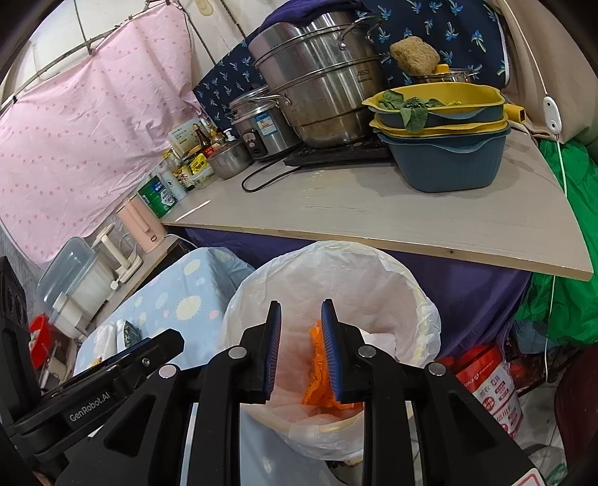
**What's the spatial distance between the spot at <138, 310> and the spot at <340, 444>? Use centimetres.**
54.5 centimetres.

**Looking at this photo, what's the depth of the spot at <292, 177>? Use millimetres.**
564 millimetres.

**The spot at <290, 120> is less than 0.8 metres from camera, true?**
Yes.

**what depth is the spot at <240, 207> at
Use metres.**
0.563 metres.

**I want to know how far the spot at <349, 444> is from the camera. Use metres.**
0.160 metres.

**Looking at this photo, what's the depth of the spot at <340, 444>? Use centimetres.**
15.5 centimetres.

